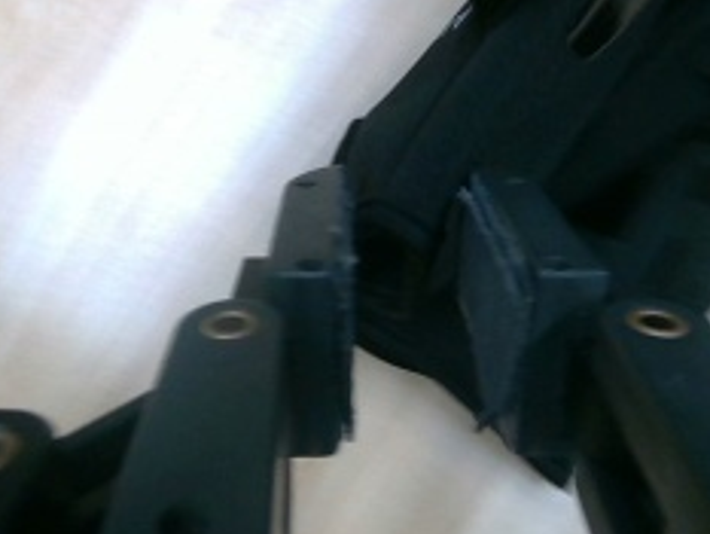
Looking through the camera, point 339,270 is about 85 mm away.
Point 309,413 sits 86 mm from the camera.
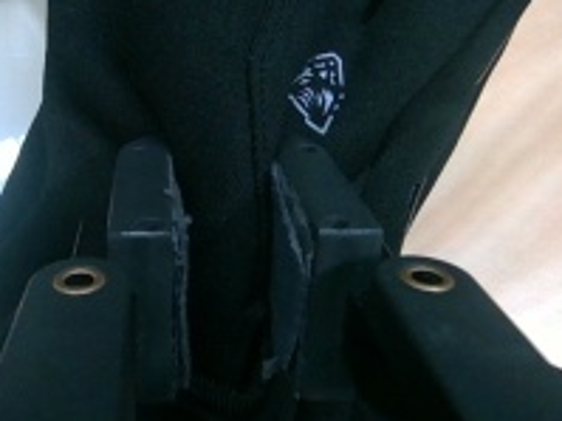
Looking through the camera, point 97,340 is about 63 mm away.
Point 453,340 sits 68 mm from the camera.
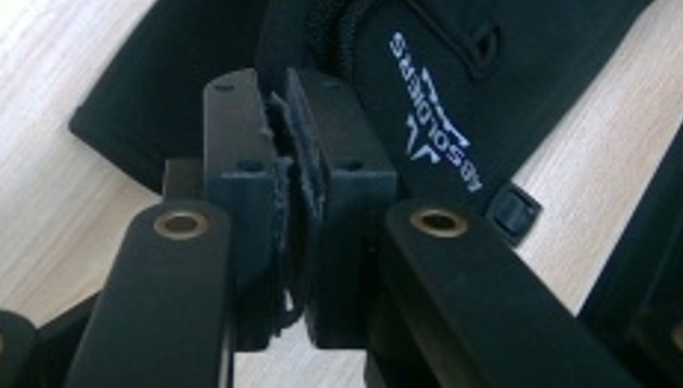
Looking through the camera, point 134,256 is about 71 mm away.
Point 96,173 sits 173 mm from the camera.
